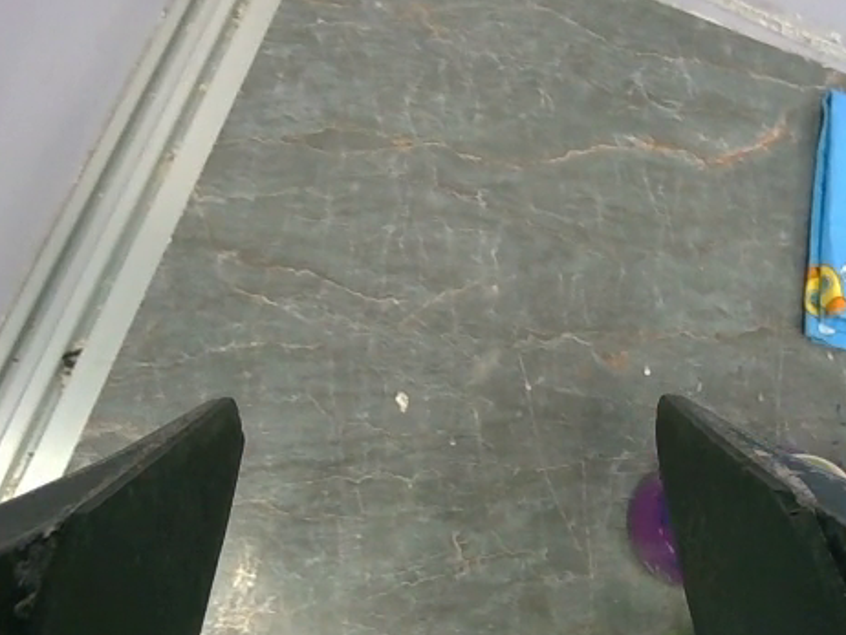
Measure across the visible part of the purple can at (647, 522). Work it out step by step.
Physical size ≈ 5.2 cm
Endpoints: (639, 481), (660, 579)
Size in pixels = √((660 − 639)² + (579 − 481)²) = 100 px
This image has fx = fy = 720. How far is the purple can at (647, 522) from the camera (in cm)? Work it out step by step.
Distance = focal length × physical size / size in pixels = 720 × 5.2 / 100 = 37.4 cm
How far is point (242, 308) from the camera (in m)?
0.39
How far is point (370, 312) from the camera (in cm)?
39.8
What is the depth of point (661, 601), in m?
0.38
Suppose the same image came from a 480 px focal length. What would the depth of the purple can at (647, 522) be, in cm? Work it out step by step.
Distance = focal length × physical size / size in pixels = 480 × 5.2 / 100 = 25.0 cm
